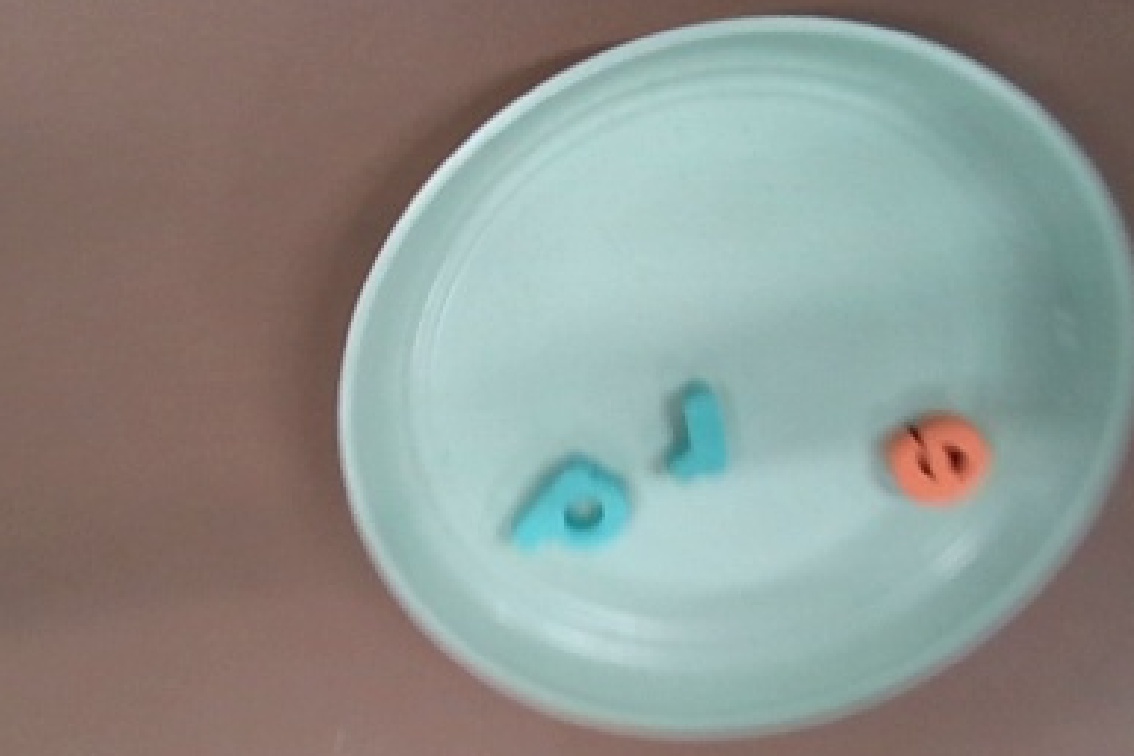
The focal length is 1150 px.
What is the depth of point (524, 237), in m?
0.277
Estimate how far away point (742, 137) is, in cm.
26.7
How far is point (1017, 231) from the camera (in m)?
0.278
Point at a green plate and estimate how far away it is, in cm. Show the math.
Position in the image: (482, 255)
Edge pixels: (374, 560), (1108, 193)
Apparent size = √((1108 - 374)² + (560 - 193)²) = 821 px
Real size ≈ 19.6 cm
Distance = focal length × real size / apparent size = 1150 × 19.6 / 821 = 27.5 cm
